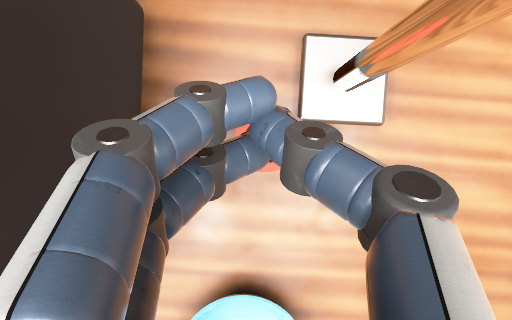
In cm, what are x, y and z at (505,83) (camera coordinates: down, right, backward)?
(-6.4, 20.8, -27.6)

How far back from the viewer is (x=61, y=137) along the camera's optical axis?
153mm

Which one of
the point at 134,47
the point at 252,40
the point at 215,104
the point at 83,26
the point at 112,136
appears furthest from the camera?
the point at 252,40

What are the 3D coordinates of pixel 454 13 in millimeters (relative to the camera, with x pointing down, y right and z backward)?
(-49, 66, -110)

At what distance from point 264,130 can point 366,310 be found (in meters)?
0.239

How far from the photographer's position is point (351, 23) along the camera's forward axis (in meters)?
0.270

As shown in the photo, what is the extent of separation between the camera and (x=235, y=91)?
10.6 cm

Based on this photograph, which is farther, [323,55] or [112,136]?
[323,55]

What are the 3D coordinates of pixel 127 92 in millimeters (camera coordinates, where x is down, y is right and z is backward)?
(-47, -90, -232)

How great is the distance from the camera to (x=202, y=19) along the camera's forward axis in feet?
0.875

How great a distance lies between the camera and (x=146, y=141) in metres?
0.075

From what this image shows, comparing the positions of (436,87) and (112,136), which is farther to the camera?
(436,87)

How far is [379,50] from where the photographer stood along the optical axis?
0.169 m

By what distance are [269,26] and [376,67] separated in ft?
0.386

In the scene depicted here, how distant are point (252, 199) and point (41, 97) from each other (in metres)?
0.174

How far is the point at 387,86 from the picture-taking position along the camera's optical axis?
27.4 cm

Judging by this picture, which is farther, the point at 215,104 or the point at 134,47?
the point at 134,47

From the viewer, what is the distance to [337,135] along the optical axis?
0.343 feet

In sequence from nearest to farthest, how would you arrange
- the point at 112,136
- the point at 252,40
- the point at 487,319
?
the point at 487,319 < the point at 112,136 < the point at 252,40

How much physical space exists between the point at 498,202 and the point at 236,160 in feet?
0.890

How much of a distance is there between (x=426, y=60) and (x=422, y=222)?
9.68 inches

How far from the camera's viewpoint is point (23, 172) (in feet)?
0.419

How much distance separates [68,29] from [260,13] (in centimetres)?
15.6
